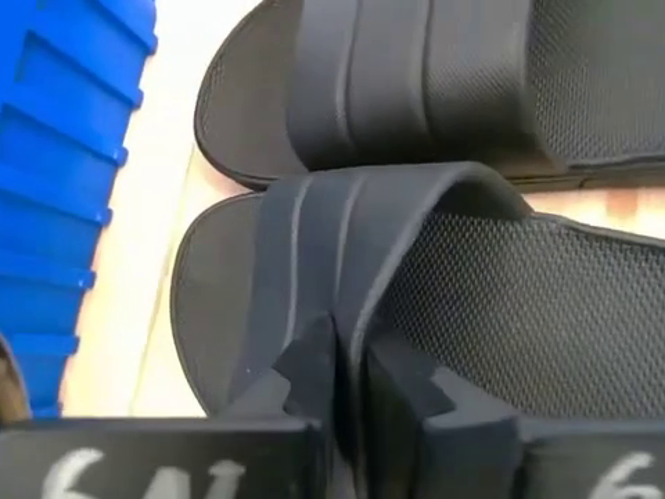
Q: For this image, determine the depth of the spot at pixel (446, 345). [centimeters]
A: 12.4 centimetres.
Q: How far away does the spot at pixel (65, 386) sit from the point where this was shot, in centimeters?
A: 19.4 centimetres.
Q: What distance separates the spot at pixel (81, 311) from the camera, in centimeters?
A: 20.1 centimetres.
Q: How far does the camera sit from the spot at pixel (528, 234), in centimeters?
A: 12.4 centimetres.
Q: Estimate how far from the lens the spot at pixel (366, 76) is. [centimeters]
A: 11.9 centimetres.
